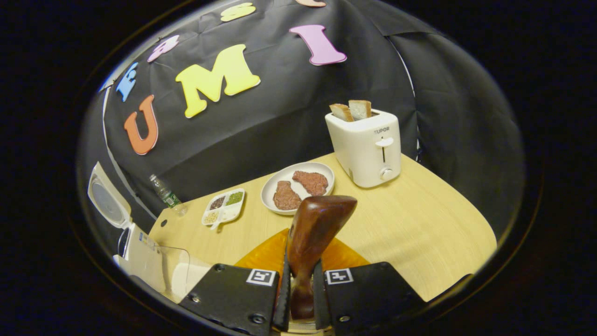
Find a plate. Give the pixel, then the depth in centimeters. Format: JSON
Answer: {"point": [326, 172], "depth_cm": 39}
What's the range from the camera to the divided grain tray (centimeters)? Roughly is fine. Format: JSON
Answer: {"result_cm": 43}
Depth estimate for the spot at pixel (x=420, y=111), please. In centimeters, please. Roughly is fine. Format: JSON
Answer: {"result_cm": 55}
Give a pixel on the white toaster, and its distance along the optical axis in centimeters. Format: JSON
Answer: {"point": [366, 144], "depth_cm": 25}
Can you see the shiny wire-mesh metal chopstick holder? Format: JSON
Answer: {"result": false}
